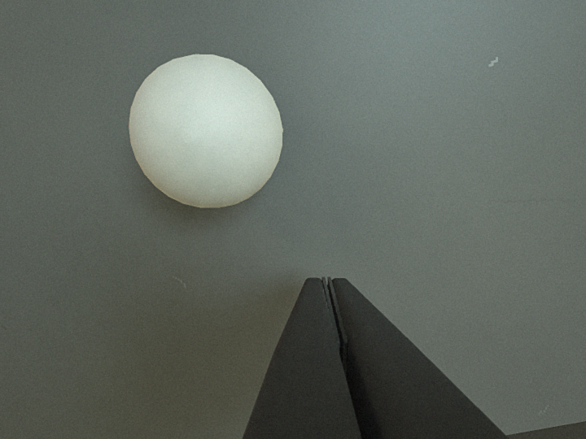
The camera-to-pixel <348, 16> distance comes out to 10 centimetres.
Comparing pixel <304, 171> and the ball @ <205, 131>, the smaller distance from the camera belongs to the ball @ <205, 131>.
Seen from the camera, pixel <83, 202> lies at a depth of 12 centimetres.
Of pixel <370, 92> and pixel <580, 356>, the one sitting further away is pixel <580, 356>.
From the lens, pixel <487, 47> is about 10 centimetres away.
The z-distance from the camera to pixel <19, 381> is 14 centimetres.
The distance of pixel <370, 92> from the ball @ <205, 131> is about 6 centimetres.
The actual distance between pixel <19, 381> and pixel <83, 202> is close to 9 centimetres.
